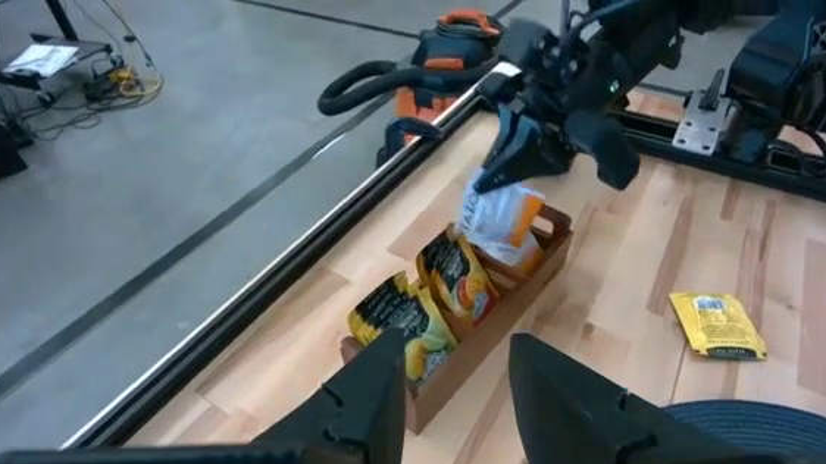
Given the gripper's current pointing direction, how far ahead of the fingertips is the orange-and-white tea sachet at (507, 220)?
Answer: Still 0.331 m.
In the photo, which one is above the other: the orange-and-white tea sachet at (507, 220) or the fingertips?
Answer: In the photo, the orange-and-white tea sachet at (507, 220) is above the fingertips.
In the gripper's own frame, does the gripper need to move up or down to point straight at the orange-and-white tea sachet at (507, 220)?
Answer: It's down.
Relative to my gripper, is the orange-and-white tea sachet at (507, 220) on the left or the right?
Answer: I'd say right.
